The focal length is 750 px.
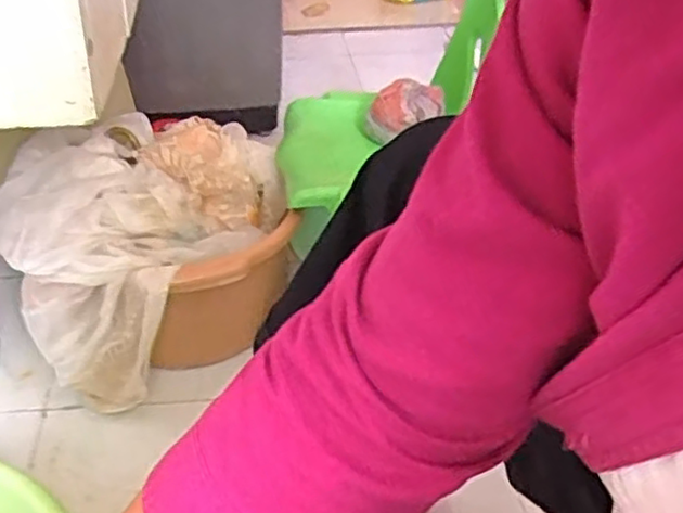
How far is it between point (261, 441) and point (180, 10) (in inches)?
44.53

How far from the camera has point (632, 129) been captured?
0.204m

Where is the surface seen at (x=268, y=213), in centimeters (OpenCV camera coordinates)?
(-10.8, -6.3, 107.4)

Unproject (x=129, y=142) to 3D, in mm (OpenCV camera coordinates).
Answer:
(-325, -175, 1106)

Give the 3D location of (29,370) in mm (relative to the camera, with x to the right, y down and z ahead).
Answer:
(-447, 163, 1037)

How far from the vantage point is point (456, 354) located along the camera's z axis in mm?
295

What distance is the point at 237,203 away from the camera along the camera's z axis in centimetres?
101.3

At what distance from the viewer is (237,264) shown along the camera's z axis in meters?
0.930

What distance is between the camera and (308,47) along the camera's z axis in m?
1.981

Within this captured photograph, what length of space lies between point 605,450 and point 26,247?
0.782 m

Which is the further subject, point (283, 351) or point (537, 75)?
point (283, 351)

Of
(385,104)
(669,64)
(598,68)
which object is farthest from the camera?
(385,104)

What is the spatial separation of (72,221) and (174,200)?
132mm

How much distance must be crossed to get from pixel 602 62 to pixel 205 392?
0.900 meters

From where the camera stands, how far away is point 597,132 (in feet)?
0.703

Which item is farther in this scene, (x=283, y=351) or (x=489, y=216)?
(x=283, y=351)

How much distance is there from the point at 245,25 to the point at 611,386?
4.319ft

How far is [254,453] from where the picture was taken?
0.341 meters

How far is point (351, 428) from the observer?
0.328m

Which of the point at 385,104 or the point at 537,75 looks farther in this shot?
the point at 385,104

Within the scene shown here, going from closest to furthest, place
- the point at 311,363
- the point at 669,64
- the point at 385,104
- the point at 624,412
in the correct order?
the point at 669,64, the point at 624,412, the point at 311,363, the point at 385,104

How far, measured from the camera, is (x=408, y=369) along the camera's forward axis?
1.000ft

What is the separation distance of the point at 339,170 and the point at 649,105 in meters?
0.884
